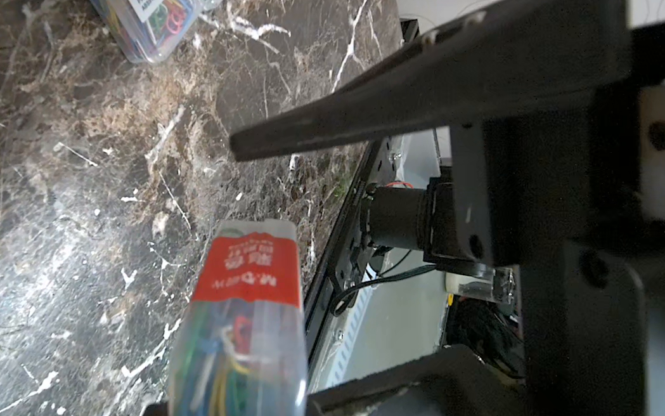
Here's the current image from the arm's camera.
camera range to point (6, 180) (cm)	15.0
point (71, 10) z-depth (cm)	17.0
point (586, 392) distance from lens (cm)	12.3
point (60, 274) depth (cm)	17.7
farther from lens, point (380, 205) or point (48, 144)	point (380, 205)
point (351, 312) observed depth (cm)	49.8
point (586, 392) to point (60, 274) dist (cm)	19.2
